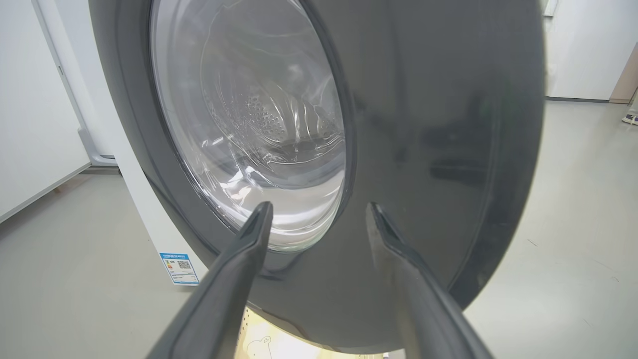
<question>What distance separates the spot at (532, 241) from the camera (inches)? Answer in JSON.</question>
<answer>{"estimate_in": 29.6}</answer>
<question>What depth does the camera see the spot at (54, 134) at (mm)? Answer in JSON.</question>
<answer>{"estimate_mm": 870}</answer>
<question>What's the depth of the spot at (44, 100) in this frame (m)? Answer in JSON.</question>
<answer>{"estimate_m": 0.825}</answer>
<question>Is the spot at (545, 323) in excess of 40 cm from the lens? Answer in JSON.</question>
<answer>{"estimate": true}</answer>
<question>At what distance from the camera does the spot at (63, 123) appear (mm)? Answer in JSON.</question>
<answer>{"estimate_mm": 903}</answer>
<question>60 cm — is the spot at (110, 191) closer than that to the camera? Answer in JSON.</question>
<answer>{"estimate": false}</answer>
